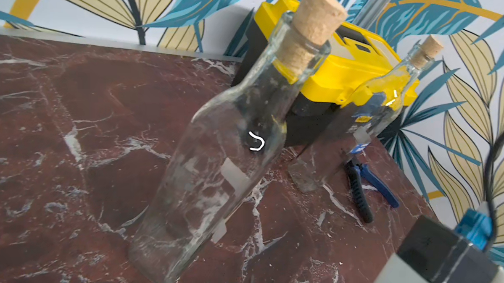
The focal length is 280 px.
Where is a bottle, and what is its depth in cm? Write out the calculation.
Position in the image: (234, 136)
Endpoints: (201, 107), (272, 162)
Apparent size = √((272 - 201)² + (162 - 107)²) = 90 px
Real size ≈ 5.3 cm
Distance from the camera = focal length × real size / apparent size = 280 × 5.3 / 90 = 16.5 cm
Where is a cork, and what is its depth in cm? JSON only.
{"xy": [430, 47], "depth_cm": 32.6}
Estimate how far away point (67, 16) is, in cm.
39.5
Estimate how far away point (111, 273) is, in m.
0.26
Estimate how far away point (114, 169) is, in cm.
31.4
